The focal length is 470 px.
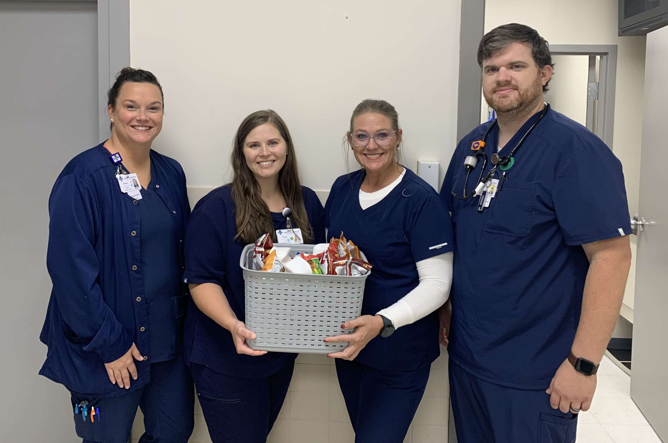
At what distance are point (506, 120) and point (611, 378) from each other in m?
2.91

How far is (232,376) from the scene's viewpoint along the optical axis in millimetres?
1602

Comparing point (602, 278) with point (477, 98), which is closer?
point (602, 278)

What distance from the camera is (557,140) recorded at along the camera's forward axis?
1.35m

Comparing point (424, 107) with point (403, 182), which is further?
point (424, 107)

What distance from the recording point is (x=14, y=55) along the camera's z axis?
2094 millimetres

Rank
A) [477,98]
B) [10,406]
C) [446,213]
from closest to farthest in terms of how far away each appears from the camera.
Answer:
[446,213] < [477,98] < [10,406]

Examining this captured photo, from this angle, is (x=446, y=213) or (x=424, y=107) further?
(x=424, y=107)

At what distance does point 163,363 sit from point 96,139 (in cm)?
109

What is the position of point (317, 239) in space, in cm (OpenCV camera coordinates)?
(-6, 7, 179)

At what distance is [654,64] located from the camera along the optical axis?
2.80 metres

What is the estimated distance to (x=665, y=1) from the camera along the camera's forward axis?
3039mm

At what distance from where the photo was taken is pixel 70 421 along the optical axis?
7.36 feet

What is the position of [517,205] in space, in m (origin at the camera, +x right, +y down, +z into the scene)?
(0.54, -0.05, 1.38)

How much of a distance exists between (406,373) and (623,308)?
10.5ft

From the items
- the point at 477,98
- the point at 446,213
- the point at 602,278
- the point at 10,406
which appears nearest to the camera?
the point at 602,278

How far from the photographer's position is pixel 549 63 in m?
1.41

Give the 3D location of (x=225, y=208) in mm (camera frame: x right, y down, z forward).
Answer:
(-372, -43, 1604)

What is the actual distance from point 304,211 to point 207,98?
670mm

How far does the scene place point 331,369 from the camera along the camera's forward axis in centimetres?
200

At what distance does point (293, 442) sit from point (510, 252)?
51.5 inches

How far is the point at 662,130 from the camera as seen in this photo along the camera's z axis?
104 inches

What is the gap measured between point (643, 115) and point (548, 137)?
2025 mm
